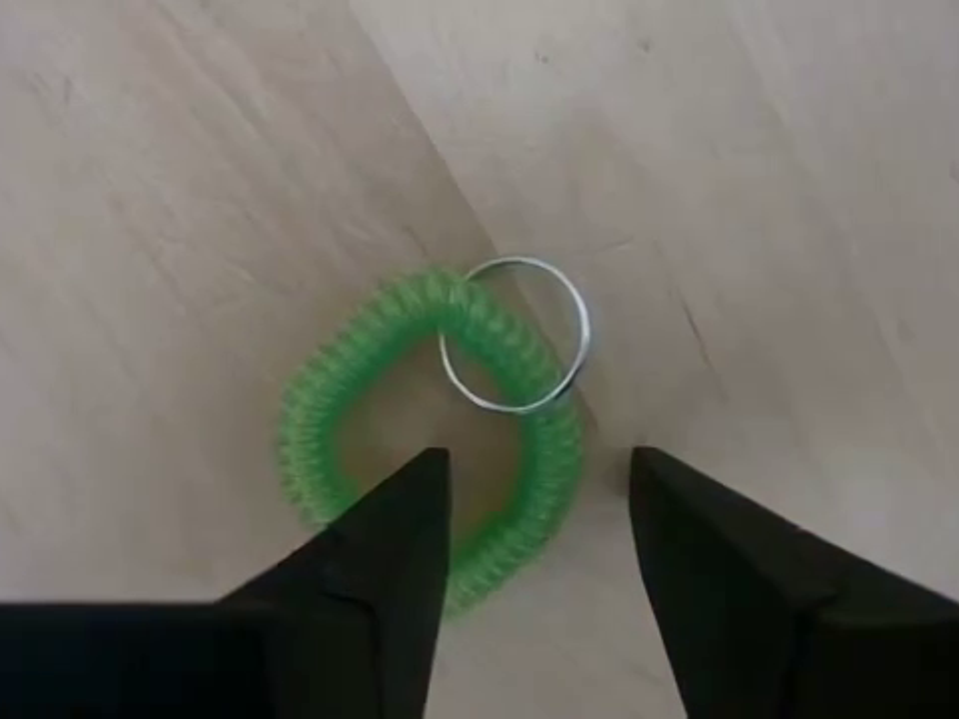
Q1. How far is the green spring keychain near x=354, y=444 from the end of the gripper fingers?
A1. 3.0 centimeters.

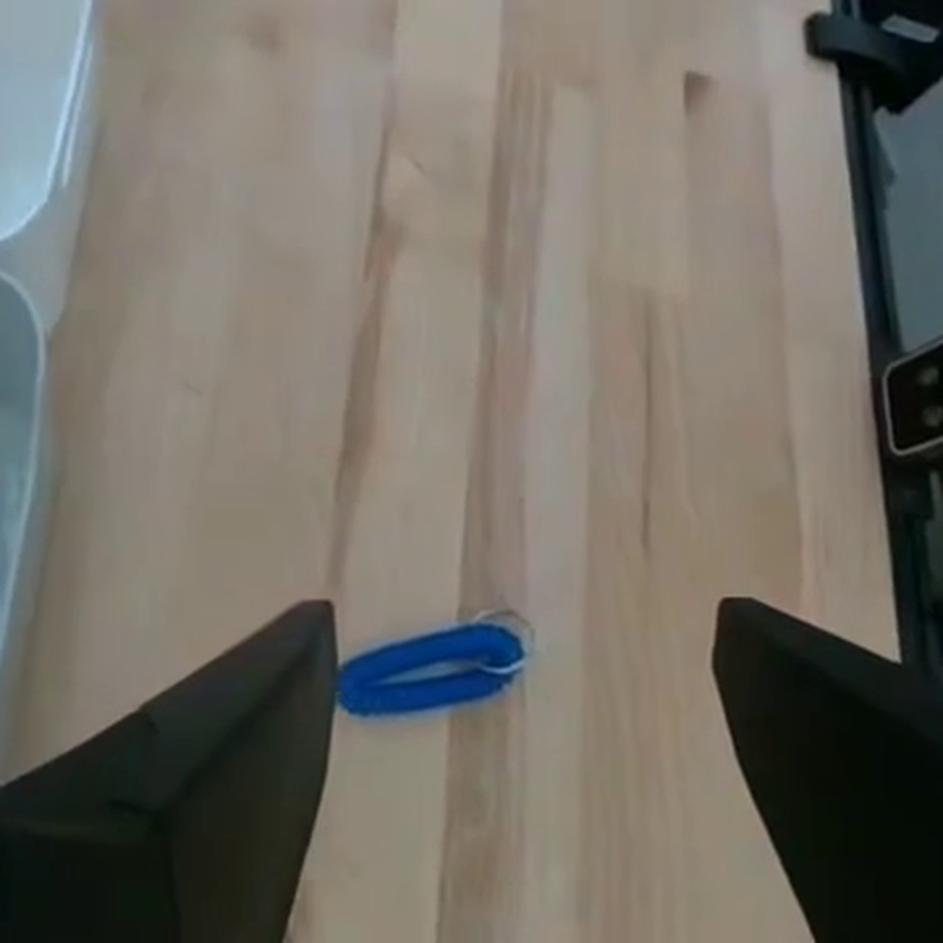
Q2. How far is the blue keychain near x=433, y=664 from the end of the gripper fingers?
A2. 17.7 centimeters.

